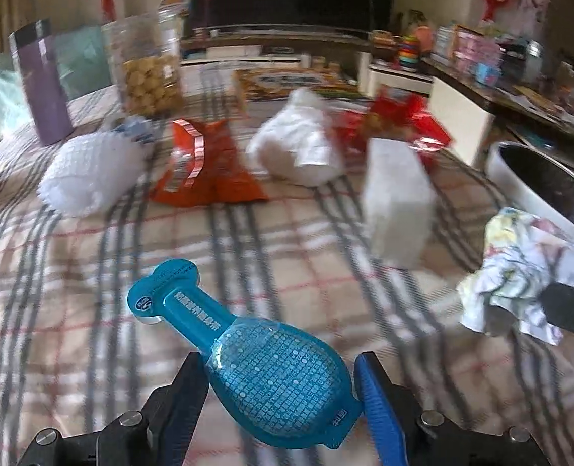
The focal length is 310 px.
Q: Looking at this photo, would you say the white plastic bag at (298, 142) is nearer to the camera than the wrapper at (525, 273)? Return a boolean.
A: false
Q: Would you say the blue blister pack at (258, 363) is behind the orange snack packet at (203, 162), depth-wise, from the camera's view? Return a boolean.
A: false
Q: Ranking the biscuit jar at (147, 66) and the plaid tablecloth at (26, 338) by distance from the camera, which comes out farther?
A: the biscuit jar
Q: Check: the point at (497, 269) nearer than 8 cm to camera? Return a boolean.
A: false
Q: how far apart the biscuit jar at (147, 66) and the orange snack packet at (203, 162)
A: 23.4 cm
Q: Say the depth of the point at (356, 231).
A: 20.6 cm
